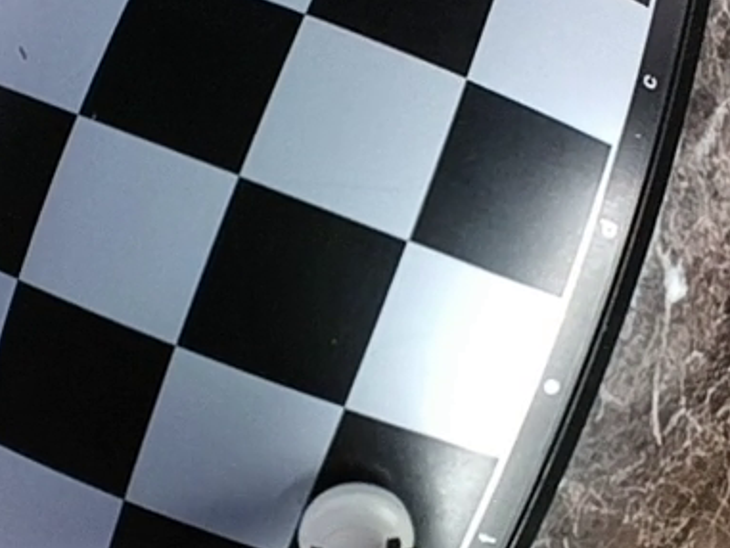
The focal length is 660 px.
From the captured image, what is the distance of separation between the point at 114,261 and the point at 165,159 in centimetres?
2.0

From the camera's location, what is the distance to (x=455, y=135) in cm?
11.5

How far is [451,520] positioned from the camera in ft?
0.389

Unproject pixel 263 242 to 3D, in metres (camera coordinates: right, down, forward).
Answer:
(-0.017, -0.005, 0.112)

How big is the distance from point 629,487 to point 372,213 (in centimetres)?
9.1

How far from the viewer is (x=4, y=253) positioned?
0.106 m

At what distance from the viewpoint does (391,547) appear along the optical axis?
94 millimetres

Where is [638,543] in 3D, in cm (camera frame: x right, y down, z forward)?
(6.7, 6.7, 14.3)

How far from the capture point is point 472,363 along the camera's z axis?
117 mm

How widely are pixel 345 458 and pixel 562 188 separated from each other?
0.207ft

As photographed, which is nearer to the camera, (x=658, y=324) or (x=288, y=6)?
(x=288, y=6)

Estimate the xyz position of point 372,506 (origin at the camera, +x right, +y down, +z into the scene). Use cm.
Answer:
(0.1, 3.8, 10.3)

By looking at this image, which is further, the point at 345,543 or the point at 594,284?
the point at 594,284

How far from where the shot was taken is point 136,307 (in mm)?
110

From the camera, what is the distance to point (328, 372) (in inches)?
4.50

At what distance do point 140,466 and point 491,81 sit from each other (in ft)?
0.311

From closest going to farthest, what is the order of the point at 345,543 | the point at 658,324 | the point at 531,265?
1. the point at 345,543
2. the point at 531,265
3. the point at 658,324

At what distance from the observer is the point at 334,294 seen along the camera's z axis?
114 mm

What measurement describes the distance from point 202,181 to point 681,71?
98 mm

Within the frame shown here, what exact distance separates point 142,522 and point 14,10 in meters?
0.098

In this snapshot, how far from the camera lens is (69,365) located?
109 mm

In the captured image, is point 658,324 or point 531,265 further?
point 658,324

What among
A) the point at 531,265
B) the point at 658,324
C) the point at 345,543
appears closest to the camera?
the point at 345,543
